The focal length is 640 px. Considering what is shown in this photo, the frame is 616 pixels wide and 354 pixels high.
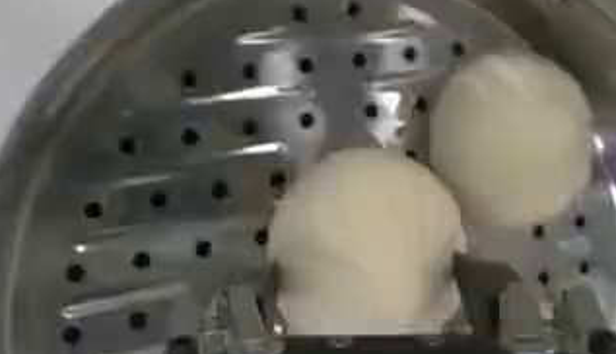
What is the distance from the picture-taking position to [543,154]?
9.47 inches

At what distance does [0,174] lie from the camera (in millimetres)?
178

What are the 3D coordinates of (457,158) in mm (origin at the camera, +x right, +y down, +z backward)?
(61, -8, -256)

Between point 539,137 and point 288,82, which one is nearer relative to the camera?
point 539,137

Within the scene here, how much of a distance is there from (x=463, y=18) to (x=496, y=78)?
0.06 m

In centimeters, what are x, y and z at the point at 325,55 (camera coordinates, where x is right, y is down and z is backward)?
(0.8, -5.3, -27.3)

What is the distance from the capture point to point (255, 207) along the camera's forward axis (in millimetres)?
268

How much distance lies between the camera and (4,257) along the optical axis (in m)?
0.24

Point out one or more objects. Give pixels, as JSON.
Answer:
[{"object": "bun", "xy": [366, 236]}]

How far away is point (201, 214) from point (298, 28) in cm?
8.8

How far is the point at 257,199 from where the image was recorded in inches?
10.56

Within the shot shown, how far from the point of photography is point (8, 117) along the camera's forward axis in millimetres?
380

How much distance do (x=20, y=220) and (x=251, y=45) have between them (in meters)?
0.11

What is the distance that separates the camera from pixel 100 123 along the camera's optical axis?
248mm

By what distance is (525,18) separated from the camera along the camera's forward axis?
27.7cm

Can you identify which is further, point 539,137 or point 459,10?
point 459,10

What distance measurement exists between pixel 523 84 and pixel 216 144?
0.12 meters
